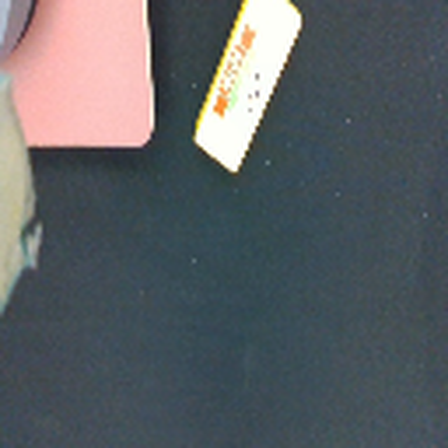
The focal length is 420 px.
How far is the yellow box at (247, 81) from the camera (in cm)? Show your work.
Actual size ≈ 3.4 cm
Endpoints: (219, 70), (271, 90)
Size in the image = sqrt((271 - 219)^2 + (90 - 70)^2) = 56 px
Depth = focal length * actual size / size in the image = 420 * 3.4 / 56 = 25.5 cm
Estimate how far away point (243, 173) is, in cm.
30.3
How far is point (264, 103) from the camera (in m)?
0.272
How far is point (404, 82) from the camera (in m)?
0.289
